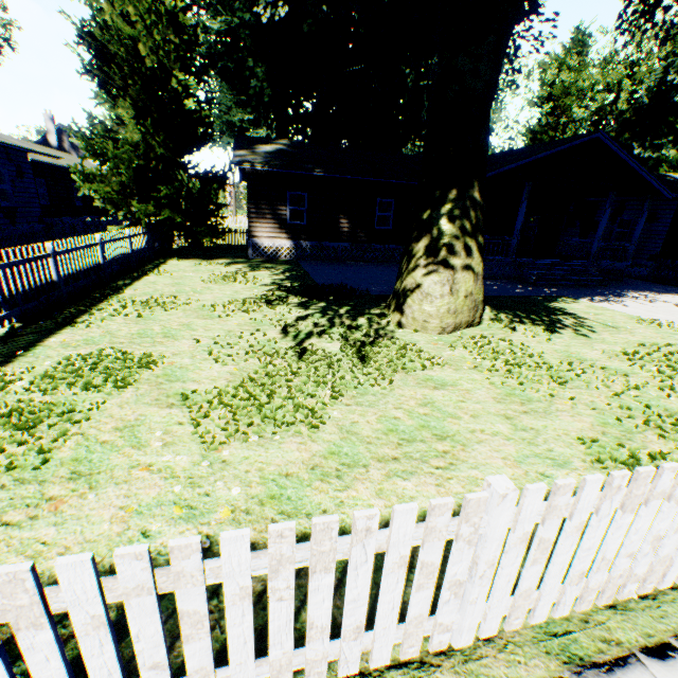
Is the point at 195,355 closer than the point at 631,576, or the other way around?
the point at 631,576

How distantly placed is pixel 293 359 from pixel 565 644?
491 cm

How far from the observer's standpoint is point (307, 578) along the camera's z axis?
255cm

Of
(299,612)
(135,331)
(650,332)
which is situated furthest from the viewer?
(650,332)

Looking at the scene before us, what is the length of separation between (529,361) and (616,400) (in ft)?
5.32

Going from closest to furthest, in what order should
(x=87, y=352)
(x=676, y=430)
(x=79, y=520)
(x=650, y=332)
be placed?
(x=79, y=520) < (x=676, y=430) < (x=87, y=352) < (x=650, y=332)

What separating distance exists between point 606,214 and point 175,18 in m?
21.3

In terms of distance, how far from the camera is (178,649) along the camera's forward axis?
2096mm

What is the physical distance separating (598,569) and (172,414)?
177 inches

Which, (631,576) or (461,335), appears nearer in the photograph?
(631,576)

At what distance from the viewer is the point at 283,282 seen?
13047 mm

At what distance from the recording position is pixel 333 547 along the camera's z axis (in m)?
1.58

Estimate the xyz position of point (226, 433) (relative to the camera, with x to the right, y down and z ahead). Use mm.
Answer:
(-1340, 1126, 4027)

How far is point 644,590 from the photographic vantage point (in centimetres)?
252

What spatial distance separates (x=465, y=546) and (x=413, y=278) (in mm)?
7365

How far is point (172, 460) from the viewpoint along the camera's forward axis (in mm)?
3639

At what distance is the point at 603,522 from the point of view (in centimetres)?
206

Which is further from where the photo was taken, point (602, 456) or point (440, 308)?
point (440, 308)

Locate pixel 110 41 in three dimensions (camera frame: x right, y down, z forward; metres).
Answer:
(-9.29, -12.09, 13.80)

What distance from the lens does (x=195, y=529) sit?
2.88m

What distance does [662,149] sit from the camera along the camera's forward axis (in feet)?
97.7

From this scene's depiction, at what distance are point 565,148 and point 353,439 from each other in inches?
707

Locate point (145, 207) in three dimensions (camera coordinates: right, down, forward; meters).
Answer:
(-8.22, -5.61, 14.41)
